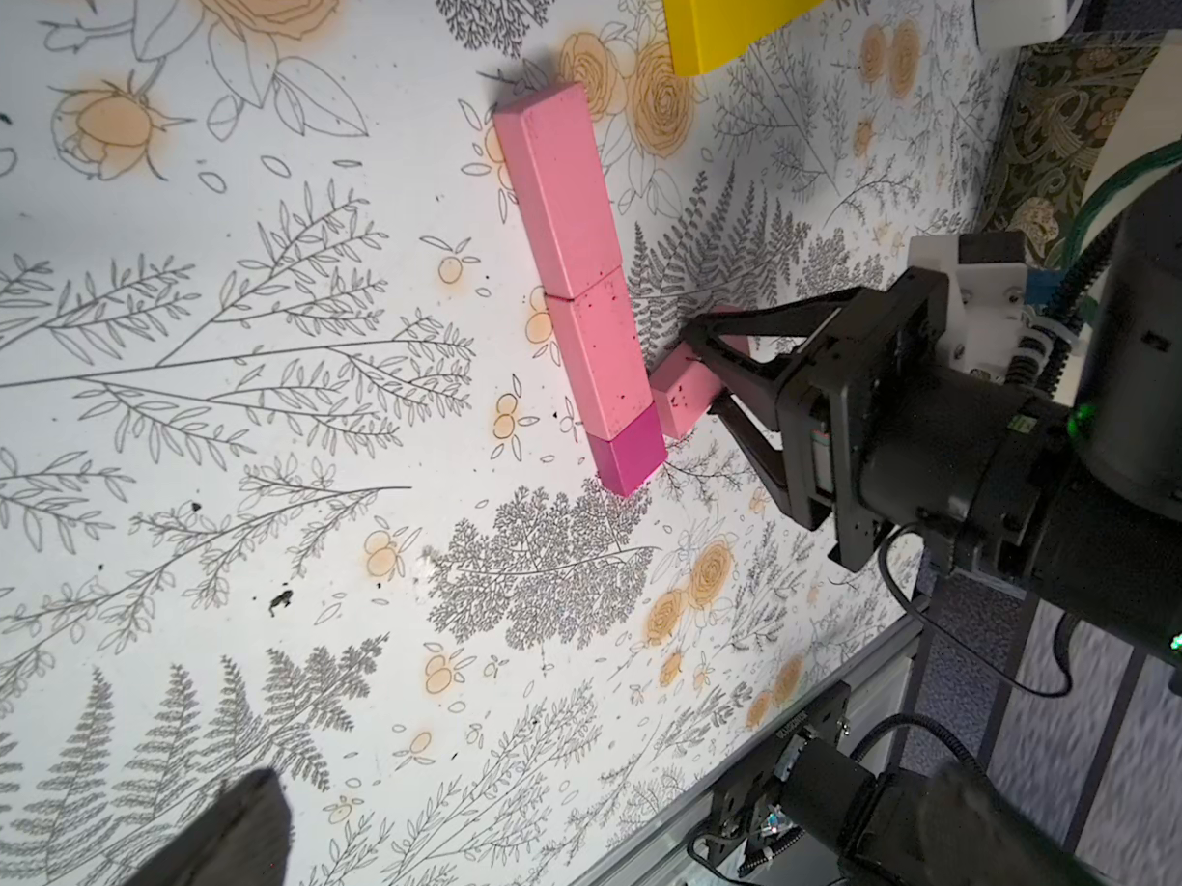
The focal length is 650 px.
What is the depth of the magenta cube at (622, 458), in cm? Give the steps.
Real size ≈ 3.2 cm
Edge pixels: (597, 472), (663, 437)
Size in the image = √((663 − 597)² + (472 − 437)²) = 75 px
Distance = focal length × real size ÷ size in the image = 650 × 3.2 ÷ 75 = 27.7 cm
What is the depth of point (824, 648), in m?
0.540
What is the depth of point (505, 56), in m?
0.204
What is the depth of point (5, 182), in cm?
13.3
